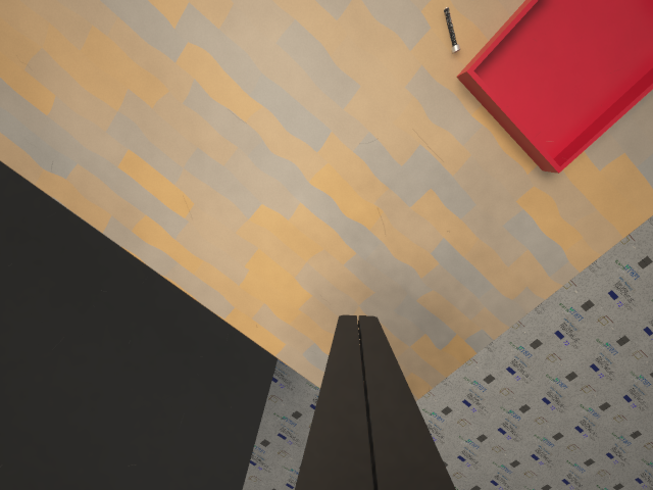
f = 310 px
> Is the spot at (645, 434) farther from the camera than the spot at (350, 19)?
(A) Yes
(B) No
A
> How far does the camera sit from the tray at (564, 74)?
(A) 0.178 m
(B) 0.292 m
A
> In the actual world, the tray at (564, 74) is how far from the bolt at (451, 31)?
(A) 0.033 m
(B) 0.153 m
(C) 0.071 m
C
